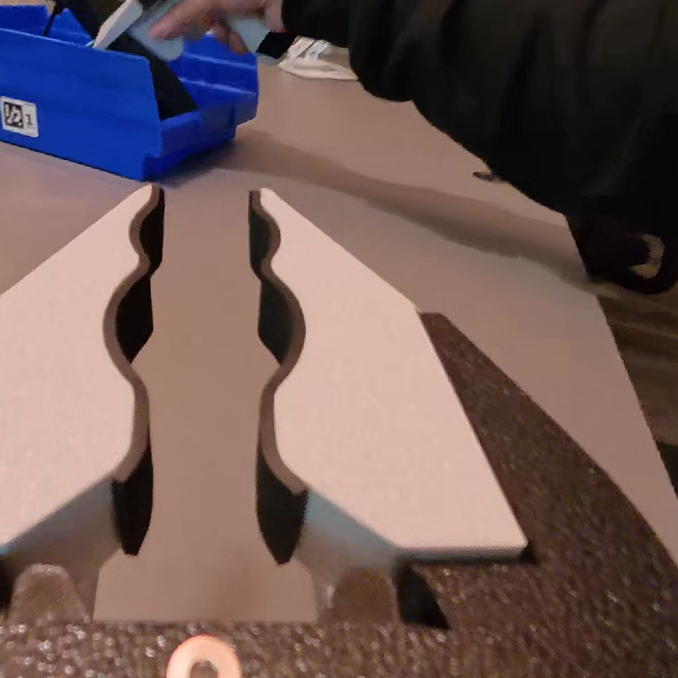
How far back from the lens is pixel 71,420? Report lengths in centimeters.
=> 7.4 centimeters
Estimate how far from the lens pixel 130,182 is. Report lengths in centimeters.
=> 47.1 centimeters
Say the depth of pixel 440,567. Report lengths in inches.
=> 2.8 inches
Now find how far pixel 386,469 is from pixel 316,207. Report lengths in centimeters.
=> 45.2 centimeters
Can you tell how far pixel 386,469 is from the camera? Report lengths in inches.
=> 3.1 inches
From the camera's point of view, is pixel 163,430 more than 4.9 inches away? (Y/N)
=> Y
